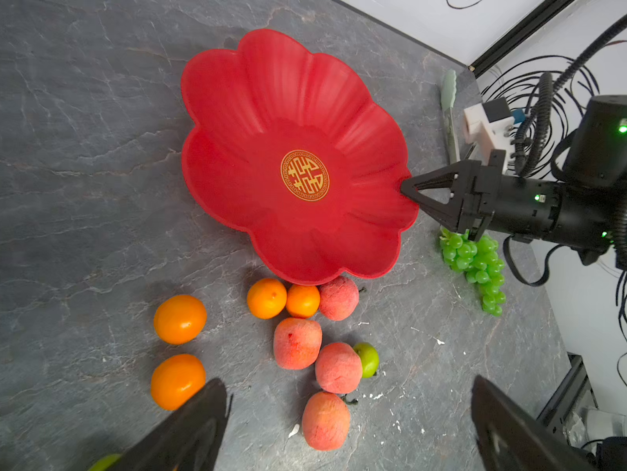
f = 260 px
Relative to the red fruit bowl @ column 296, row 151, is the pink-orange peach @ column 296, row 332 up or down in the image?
down
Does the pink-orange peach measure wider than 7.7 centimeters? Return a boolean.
false
